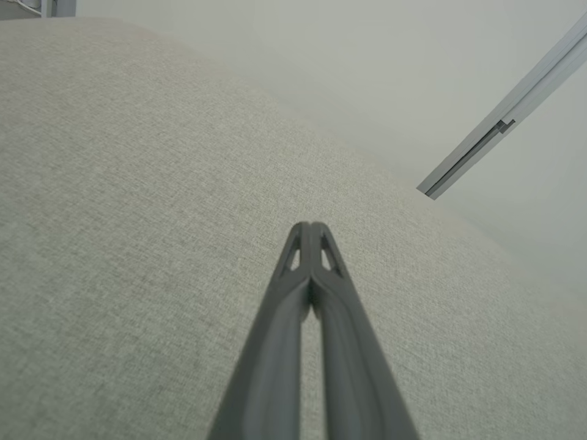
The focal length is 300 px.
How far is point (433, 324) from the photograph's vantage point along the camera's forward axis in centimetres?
23.8

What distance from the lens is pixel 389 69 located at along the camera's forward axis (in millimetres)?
614

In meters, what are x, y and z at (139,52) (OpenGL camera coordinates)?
(-0.170, 0.185, -0.333)

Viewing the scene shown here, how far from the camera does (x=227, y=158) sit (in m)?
0.260

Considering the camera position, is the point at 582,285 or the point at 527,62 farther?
the point at 582,285

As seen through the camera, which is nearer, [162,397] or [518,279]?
[162,397]

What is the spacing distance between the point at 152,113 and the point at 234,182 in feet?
0.312

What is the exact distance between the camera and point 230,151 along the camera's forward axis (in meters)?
0.268

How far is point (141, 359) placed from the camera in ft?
0.467

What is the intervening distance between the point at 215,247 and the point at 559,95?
758 mm

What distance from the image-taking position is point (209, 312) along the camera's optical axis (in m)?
0.168

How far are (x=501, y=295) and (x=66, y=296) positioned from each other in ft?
1.250

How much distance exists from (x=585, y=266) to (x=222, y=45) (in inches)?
43.59

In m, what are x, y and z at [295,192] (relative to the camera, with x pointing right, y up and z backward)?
(0.002, 0.026, -0.273)

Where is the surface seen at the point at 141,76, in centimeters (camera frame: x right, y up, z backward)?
(-14.7, 13.9, -29.5)

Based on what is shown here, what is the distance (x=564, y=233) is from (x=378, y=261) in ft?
2.575

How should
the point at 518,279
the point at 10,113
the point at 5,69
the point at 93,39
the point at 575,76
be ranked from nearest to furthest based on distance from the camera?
the point at 10,113 → the point at 5,69 → the point at 93,39 → the point at 518,279 → the point at 575,76

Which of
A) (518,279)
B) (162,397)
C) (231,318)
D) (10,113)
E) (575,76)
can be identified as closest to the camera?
(162,397)

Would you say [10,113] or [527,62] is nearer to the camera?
[10,113]

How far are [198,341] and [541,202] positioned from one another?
86.7cm

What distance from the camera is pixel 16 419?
0.115 metres

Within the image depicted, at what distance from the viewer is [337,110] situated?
0.694 metres

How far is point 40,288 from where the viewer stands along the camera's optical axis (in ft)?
0.469
